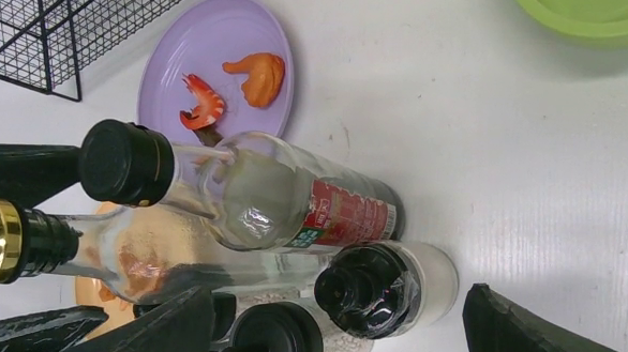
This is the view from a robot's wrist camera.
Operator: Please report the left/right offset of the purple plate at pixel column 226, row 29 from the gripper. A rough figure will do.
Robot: The side offset from the fingertips to the purple plate at pixel column 226, row 29 works out to 5 inches to the left.
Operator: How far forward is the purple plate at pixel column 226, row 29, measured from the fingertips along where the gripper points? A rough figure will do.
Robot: In the gripper's forward direction, the gap from the tips to the purple plate at pixel column 226, row 29 measures 15 inches.
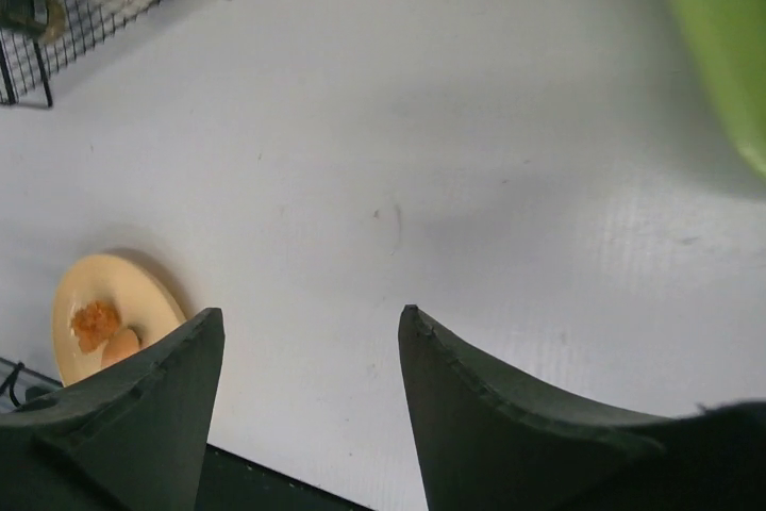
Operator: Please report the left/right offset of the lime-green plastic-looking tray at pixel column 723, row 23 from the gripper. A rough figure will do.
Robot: The side offset from the fingertips to the lime-green plastic-looking tray at pixel column 723, row 23 works out to 8 inches to the right.
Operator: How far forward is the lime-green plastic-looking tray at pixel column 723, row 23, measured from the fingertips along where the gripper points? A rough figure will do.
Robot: In the gripper's forward direction, the gap from the tips to the lime-green plastic-looking tray at pixel column 723, row 23 measures 6 inches.
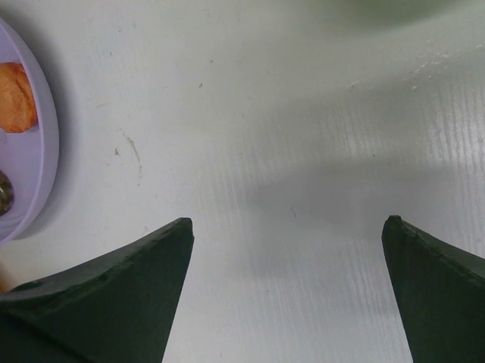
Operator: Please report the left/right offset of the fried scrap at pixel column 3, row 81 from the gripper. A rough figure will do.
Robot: The side offset from the fingertips to the fried scrap at pixel column 3, row 81 works out to 8 inches to the left.
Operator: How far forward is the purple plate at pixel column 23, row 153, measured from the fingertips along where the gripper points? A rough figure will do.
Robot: In the gripper's forward direction, the gap from the tips to the purple plate at pixel column 23, row 153 measures 4 inches.
